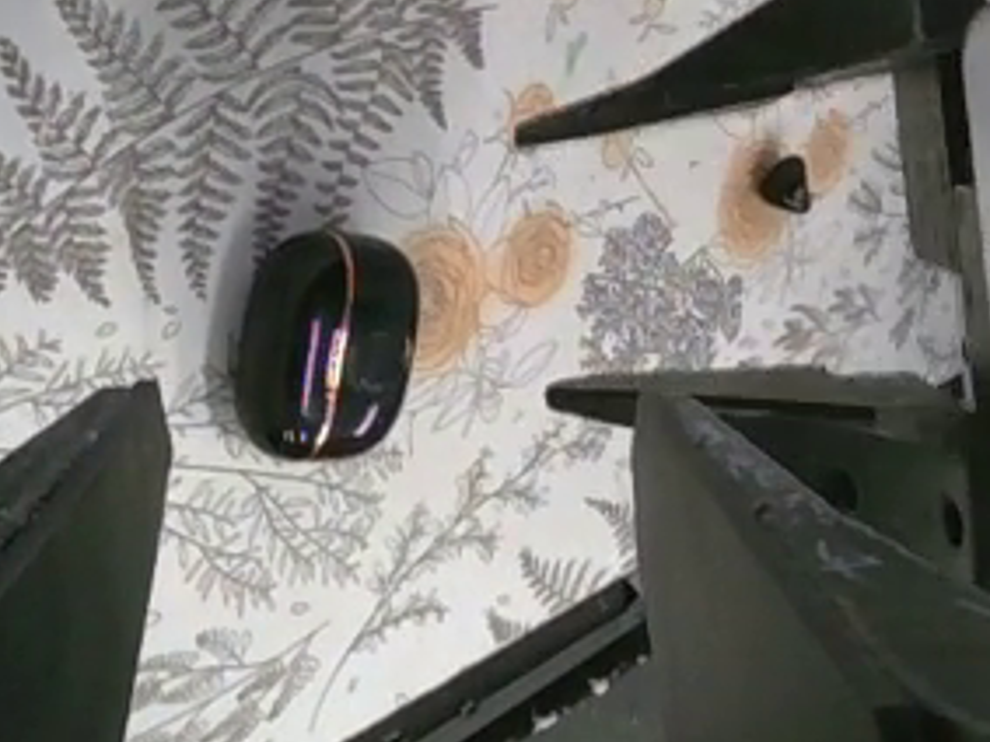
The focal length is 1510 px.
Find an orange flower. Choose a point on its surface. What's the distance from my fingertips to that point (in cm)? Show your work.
Where the fingertips would meet: at (390, 422), depth ~ 14.9 cm
Orange flower: at (442, 250), depth ~ 39.0 cm
Ahead = object depth - fingertip depth = 39.0 - 14.9 = 24.1 cm
Right of the fingertips ~ 1.0 cm
Down from the fingertips ~ -1.4 cm
Total distance = sqrt(ahead**2 + right**2 + down**2) = sqrt(24.1**2 + 1.0**2 + (-1.4)**2) = 24.2 cm
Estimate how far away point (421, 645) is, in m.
0.414
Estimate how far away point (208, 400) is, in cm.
34.5
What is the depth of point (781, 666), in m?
0.087
